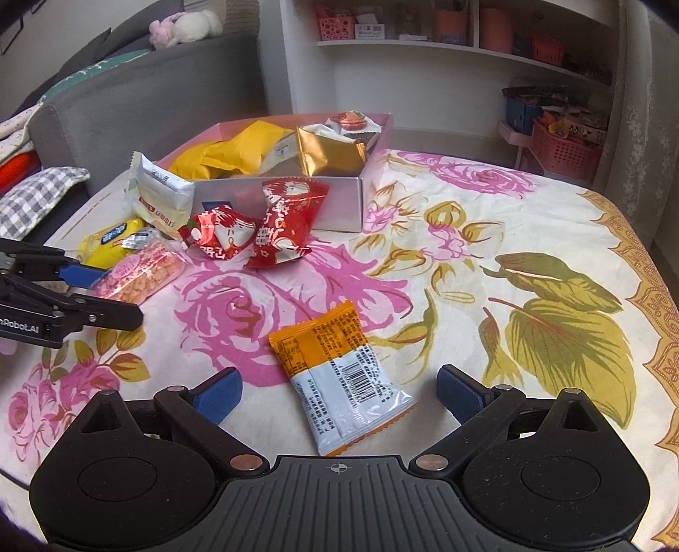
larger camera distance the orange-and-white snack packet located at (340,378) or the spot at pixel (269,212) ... The spot at pixel (269,212)
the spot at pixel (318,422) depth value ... 13.2 cm
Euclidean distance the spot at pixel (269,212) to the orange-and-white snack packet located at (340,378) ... 11.9 cm
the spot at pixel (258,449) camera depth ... 13.0 cm
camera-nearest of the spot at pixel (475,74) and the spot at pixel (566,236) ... The spot at pixel (566,236)
